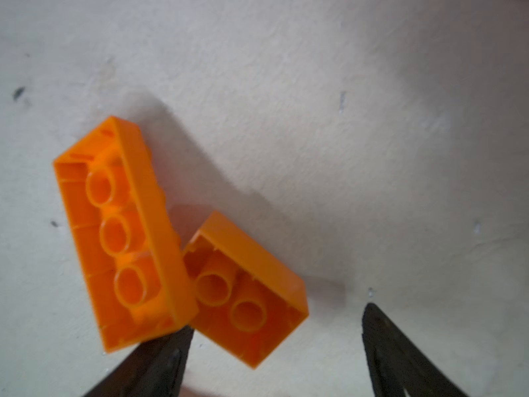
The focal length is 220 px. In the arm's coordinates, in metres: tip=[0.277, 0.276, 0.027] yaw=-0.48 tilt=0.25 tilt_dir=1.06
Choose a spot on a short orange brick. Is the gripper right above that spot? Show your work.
Short orange brick: at (248, 292)
Spot straight below the gripper: (274, 323)
Gap right in the image ≈ -0.010 m
Gap up in the image ≈ 0.021 m
Image right, in the arm's axes = (cos(yaw), sin(yaw)) = (cos(-0.48), sin(-0.48)) = (0.887, -0.462)
Image up, in the arm's axes = (-sin(yaw), cos(yaw)) = (0.462, 0.887)
Move = gap right × image right + gap up × image up = -0.010 × (0.887, -0.462) + 0.021 × (0.462, 0.887) = (0.001, 0.023) m
Target = tip + move = (0.277, 0.276) + (0.001, 0.023) = (0.278, 0.299) m
Length of the move = √(0.001² + 0.023²) = 0.023 m
Lined up (within 0.02 m)? 0.023 ≥ 0.02, so no
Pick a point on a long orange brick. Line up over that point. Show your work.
Long orange brick: at (124, 233)
Spot straight below the gripper: (274, 323)
Gap right in the image ≈ -0.051 m
Gap up in the image ≈ 0.042 m
Image right, in the arm's axes = (cos(yaw), sin(yaw)) = (cos(-0.48), sin(-0.48)) = (0.887, -0.462)
Image up, in the arm's axes = (-sin(yaw), cos(yaw)) = (0.462, 0.887)
Move = gap right × image right + gap up × image up = -0.051 × (0.887, -0.462) + 0.042 × (0.462, 0.887) = (-0.026, 0.061) m
Target = tip + move = (0.277, 0.276) + (-0.026, 0.061) = (0.251, 0.337) m
Length of the move = √((-0.026)² + 0.061²) = 0.066 m
Lined up to begin with (within 0.02 m)? 0.066 ≥ 0.02, so no
